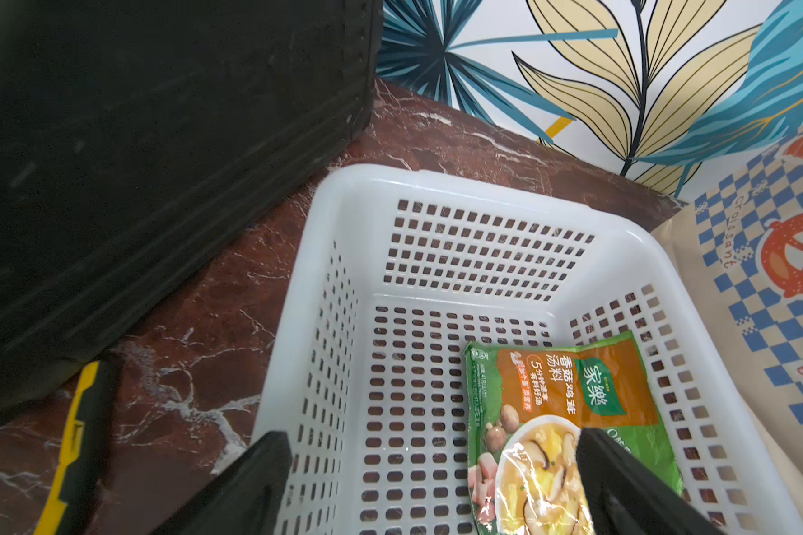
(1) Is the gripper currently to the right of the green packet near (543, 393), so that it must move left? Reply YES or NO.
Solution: NO
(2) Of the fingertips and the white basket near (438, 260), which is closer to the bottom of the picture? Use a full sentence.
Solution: The fingertips are nearer the bottom of the picture than the white basket near (438, 260).
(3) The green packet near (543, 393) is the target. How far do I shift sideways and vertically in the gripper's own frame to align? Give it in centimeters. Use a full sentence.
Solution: To line the gripper up with the green packet near (543, 393) in its own frame, it should move 8.6 centimeters right and 9.9 centimeters down.
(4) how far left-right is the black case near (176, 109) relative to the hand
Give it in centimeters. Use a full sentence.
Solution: Centering the tool tip on the black case near (176, 109) calls for a sideways translation of 12.9 centimeters left.
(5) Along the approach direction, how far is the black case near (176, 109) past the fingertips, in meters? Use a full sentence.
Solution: Moving straight along its axis, the tool tip reaches the level of the black case near (176, 109) after 0.108 meters.
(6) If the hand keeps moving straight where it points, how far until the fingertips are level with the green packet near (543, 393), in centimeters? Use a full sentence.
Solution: Counting only the direction the gripper points, the green packet near (543, 393) is ahead of the jaw tips by 10.8 centimeters.
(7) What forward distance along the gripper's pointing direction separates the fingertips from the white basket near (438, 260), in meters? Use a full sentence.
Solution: Counting only the direction the gripper points, the white basket near (438, 260) is ahead of the jaw tips by 0.162 meters.
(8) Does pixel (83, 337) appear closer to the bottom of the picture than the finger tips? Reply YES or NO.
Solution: NO.
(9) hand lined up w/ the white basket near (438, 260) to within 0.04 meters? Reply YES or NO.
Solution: YES
